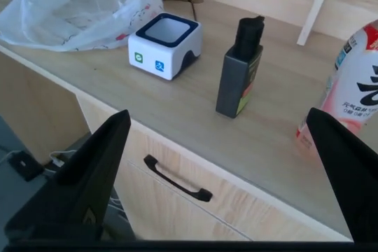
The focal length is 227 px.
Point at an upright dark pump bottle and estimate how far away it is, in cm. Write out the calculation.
Location: (241, 70)
Edges: (225, 115), (253, 17)
Size in pixels = sqrt((253 - 225)^2 + (115 - 17)^2) = 102 px
Actual size ≈ 14.1 cm
Distance from the camera = focal length * actual size / size in pixels = 227 * 14.1 / 102 = 31.4 cm
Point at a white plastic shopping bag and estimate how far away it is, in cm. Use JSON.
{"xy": [71, 24], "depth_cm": 50.6}
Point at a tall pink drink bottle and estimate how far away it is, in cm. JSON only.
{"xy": [372, 77], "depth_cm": 20.4}
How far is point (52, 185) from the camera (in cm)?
7.1
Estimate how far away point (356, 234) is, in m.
0.08
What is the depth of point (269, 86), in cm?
41.8
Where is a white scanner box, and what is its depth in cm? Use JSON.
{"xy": [164, 45], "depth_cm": 37.7}
